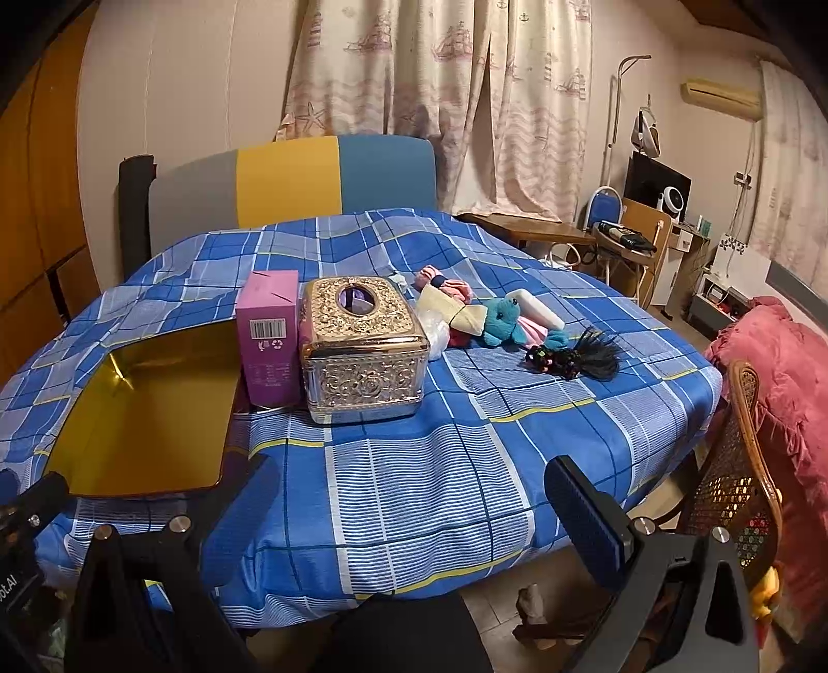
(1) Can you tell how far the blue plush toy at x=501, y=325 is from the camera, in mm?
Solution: 457 mm
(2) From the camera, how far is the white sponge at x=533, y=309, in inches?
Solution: 18.1 in
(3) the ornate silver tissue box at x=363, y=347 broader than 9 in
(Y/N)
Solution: N
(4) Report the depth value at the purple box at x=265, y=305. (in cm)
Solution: 26.3 cm
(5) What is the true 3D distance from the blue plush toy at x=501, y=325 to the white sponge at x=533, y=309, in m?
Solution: 0.060 m
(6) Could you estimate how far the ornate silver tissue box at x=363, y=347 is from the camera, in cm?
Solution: 27.7 cm
